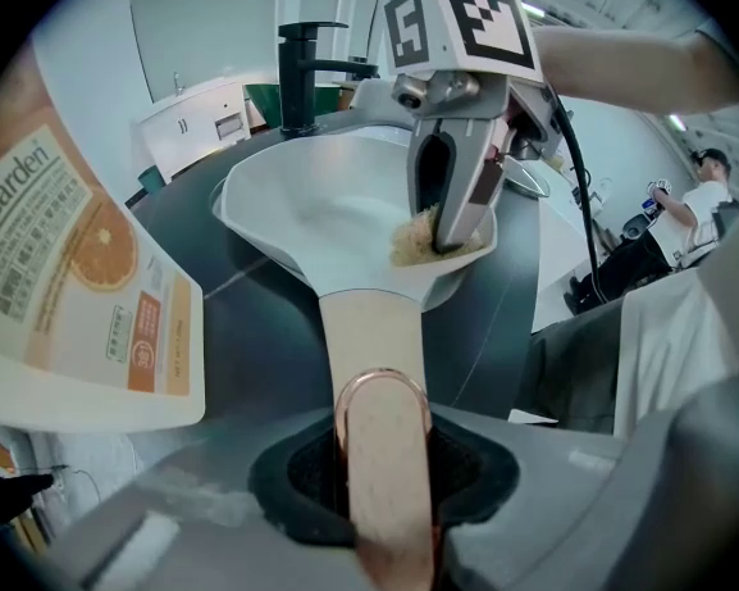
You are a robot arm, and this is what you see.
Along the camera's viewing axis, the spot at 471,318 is 15.1cm out.
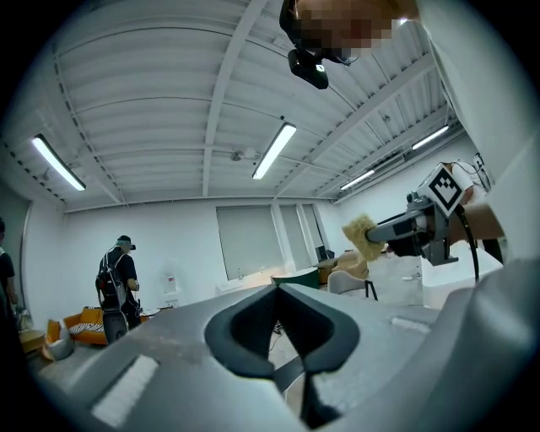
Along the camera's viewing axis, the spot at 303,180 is 320.1cm out.
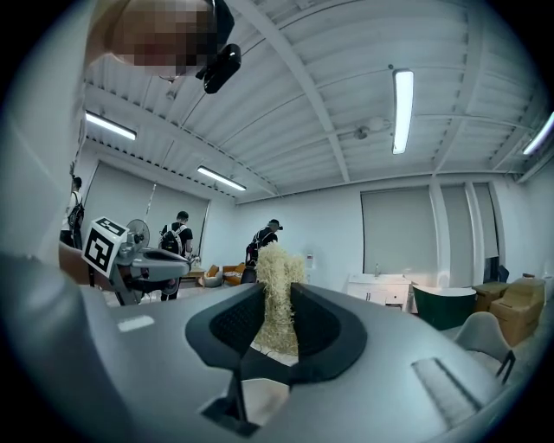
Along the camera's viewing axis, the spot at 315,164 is 236.0cm out.
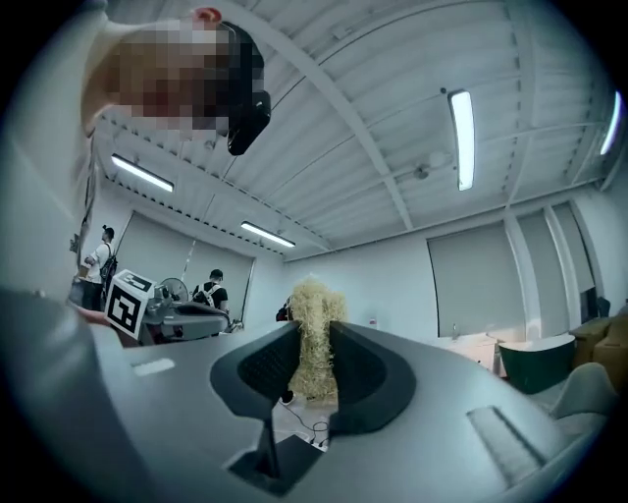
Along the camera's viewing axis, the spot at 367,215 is 246.6cm out.
